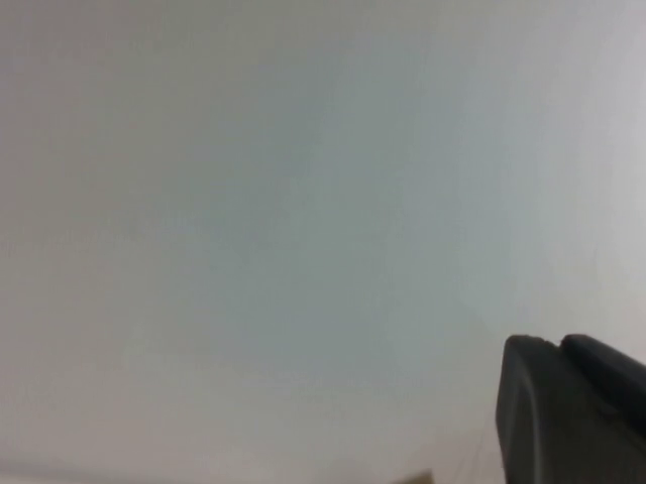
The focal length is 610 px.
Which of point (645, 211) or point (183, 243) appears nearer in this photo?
point (183, 243)

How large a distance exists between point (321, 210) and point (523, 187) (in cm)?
15.5

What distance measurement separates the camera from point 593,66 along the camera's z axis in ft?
1.42

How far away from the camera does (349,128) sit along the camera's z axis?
39.4 cm

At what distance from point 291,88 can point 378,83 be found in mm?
56

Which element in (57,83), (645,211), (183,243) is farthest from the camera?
(645,211)

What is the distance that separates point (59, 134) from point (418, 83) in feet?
0.72

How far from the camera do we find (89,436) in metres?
0.42

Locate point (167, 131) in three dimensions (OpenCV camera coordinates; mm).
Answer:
(-91, -74, 367)

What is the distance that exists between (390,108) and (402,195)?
6.0 cm

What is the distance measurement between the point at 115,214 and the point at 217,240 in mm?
64

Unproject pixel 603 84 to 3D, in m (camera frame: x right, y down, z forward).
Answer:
(0.202, -0.123, 0.441)

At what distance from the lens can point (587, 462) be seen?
0.214ft

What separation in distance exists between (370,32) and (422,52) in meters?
0.04

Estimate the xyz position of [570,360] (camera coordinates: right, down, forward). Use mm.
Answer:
(40, 17, 98)

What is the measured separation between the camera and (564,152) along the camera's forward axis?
452 millimetres

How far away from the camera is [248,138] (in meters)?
0.38

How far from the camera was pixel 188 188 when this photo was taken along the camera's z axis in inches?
14.99

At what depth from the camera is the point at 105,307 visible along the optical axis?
394 mm

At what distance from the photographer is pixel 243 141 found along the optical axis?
37.9cm

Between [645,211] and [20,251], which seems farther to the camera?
[645,211]

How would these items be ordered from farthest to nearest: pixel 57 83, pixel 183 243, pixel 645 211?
pixel 645 211
pixel 183 243
pixel 57 83

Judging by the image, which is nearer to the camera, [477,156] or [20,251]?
[20,251]
